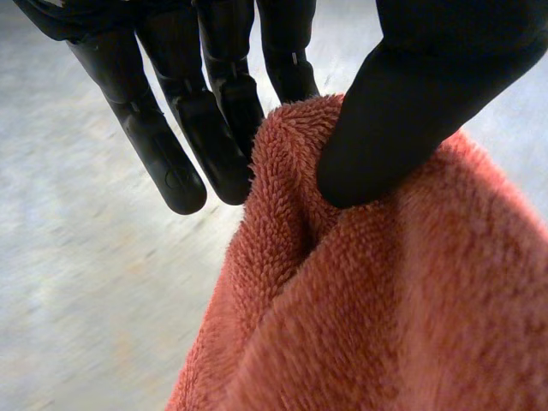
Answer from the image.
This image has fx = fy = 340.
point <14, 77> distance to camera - 81.4 centimeters.
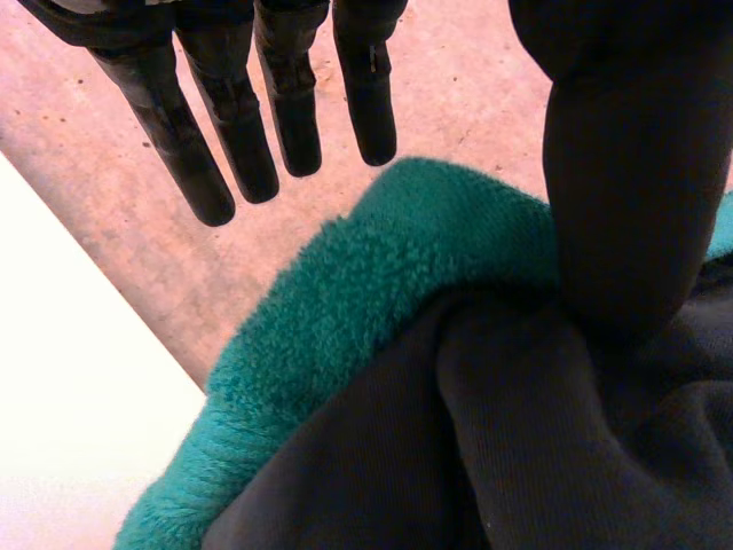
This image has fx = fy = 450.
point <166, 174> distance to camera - 47.9 centimeters.
